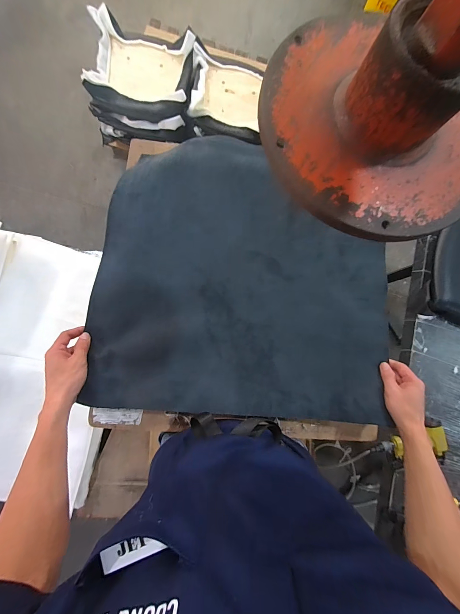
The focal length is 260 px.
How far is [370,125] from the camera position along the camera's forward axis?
0.135m

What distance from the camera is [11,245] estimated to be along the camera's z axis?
1.166m

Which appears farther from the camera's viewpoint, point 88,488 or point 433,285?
point 88,488

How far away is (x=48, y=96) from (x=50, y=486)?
2.089 m

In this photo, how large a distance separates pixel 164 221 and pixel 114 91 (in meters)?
1.231

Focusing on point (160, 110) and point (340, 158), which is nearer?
point (340, 158)

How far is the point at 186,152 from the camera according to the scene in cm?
56.5

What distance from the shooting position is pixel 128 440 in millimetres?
1256

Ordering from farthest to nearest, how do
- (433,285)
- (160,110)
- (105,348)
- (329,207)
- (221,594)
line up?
(160,110) > (433,285) > (105,348) > (221,594) > (329,207)

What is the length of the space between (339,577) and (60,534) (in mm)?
351

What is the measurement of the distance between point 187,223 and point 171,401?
358 millimetres

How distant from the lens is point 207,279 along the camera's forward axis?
550mm

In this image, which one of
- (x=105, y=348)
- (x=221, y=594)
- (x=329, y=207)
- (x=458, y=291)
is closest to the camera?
(x=329, y=207)

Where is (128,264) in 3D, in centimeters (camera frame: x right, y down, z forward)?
(-20.3, -8.5, 51.9)

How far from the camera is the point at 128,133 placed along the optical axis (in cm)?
144.7

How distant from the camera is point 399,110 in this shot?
0.121 metres

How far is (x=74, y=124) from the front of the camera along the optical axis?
5.143 ft

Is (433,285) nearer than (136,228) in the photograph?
No

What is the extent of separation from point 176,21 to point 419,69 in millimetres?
2576

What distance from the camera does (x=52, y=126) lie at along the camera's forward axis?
157.0cm

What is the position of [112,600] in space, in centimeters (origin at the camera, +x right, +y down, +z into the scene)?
(-8.3, 20.7, 18.7)

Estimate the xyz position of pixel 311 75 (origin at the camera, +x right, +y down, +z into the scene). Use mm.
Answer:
(47, -135, 150)

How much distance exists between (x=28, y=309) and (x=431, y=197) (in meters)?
1.533
